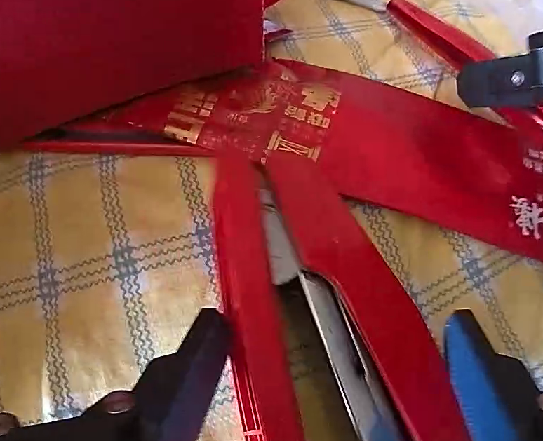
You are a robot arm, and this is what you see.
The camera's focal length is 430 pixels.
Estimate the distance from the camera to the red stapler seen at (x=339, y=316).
about 122 mm
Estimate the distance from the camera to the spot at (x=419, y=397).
about 108 mm
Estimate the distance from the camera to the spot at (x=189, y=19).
about 139 mm
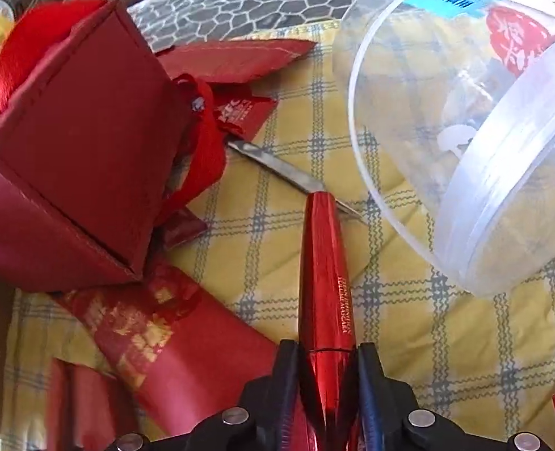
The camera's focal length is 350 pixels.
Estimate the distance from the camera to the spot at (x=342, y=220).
about 168 mm
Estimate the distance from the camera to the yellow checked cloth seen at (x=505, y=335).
about 118 mm
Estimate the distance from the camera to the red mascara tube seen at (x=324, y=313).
about 124 mm
